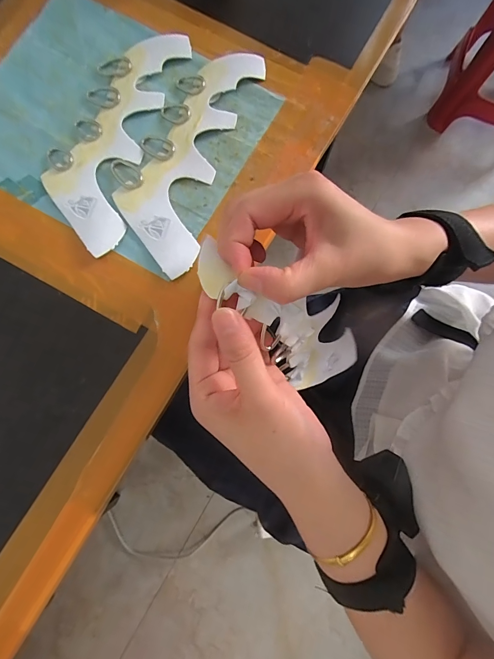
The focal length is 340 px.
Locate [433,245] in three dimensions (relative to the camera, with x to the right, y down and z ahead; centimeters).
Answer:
(12.6, -5.7, 23.1)

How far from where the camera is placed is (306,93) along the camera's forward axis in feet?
1.036

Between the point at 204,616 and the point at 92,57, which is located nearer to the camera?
the point at 92,57

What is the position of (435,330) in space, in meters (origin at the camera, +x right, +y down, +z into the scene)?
(0.219, 0.001, 0.396)

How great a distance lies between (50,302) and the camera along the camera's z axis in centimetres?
28.3

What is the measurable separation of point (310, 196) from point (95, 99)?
0.251m

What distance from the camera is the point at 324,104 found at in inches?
12.43

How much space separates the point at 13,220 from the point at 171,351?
0.591 feet

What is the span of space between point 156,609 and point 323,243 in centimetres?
104.9

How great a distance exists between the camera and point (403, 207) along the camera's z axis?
3.809 ft

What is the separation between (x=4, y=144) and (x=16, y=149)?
13 mm

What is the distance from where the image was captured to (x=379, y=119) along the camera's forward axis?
1.120 m

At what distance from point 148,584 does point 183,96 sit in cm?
107.6

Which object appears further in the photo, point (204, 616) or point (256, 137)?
point (204, 616)

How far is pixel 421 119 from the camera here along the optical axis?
1157 millimetres

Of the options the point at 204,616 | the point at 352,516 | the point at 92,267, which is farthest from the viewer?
the point at 204,616

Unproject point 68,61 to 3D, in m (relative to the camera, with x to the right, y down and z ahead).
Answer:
(-0.168, -0.252, 0.321)

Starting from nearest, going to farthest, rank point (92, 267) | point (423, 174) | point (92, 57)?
point (92, 267) < point (92, 57) < point (423, 174)

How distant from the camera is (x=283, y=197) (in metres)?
0.190

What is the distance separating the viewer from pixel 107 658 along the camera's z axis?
0.864 m

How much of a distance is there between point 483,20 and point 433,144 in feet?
1.491

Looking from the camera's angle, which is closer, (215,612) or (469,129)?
(215,612)

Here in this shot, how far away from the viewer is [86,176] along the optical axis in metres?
0.295
